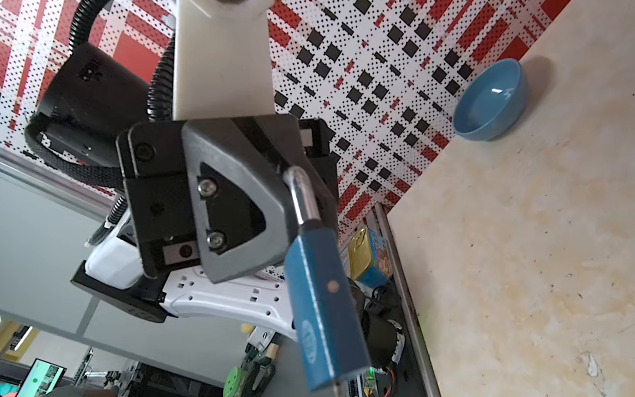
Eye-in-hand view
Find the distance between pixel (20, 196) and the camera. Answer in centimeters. 73.4 centimeters.
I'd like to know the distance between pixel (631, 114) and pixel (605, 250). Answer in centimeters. 14.4 centimeters.
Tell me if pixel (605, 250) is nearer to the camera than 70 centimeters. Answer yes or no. Yes.
